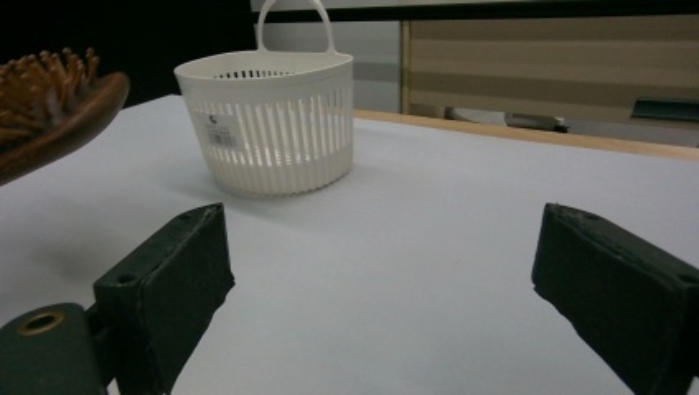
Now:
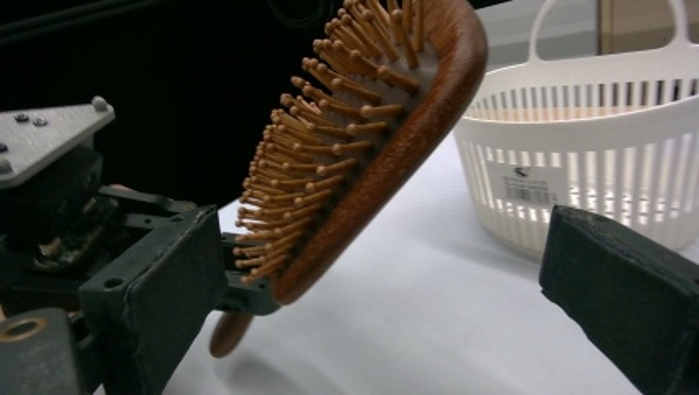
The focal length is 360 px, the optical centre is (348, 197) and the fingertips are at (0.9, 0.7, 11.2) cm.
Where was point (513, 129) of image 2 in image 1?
[203, 83]
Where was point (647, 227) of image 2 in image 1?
[288, 169]
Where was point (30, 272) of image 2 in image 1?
out of view
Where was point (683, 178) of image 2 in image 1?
[311, 136]
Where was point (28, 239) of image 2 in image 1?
out of view
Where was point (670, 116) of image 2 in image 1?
[297, 82]
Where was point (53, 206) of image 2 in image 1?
out of view
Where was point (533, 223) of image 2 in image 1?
[229, 163]
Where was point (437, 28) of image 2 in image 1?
out of view
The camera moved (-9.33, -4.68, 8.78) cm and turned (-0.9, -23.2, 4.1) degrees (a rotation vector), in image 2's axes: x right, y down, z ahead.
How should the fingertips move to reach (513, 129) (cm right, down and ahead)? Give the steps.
Same point in image 1: (203, 83)
Lens distortion: small
With the camera's turn undone = (203, 83) rotated by (0.9, 23.2, -4.1) degrees = (348, 91)
Shift in x = 348 - 513 = -165 px
Pixels from centre = 348 - 348 = 0 px
Depth = (focal length * move right - pixels from centre * move ahead) / shift = (360 * (-9.33) - 0 * 8.78) / (-165) = (-3358.8 - 0) / (-165) = -3358.8 / (-165) = 20.4 cm
Right of the camera = (x - centre x) * depth / focal length = (513 - 348) * 20.4 / 360 = 9.3 cm
Down from the camera = (y - centre y) * depth / focal length = (129 - 197) * 20.4 / 360 = -3.9 cm
From the fingertips = (right, down, depth) - fingertips = (9.3, -3.9, 20.4) - (0.9, 0.7, 11.2) = (8.4, -4.6, 9.2) cm
Between the fingers? no
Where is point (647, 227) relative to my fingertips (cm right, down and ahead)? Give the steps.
Same point in image 1: (288, 169)
Lens distortion: small
With the camera's turn undone = (288, 169) rotated by (0.9, 23.2, -4.1) degrees = (434, 162)
Shift in x = 434 - 647 = -213 px
Pixels from centre = 434 - 348 = 86 px
Depth = (focal length * move right - pixels from centre * move ahead) / shift = (360 * (-9.33) - 86 * 8.78) / (-213) = (-3358.8 - 755.08) / (-213) = -4113.88 / (-213) = 19.3 cm
Right of the camera: about 16.2 cm
Down from the camera: about 1.7 cm
From the fingertips = (right, down, depth) - fingertips = (16.2, 1.7, 19.3) - (0.9, 0.7, 11.2) = (15.3, 1.0, 8.1) cm
Between the fingers? no
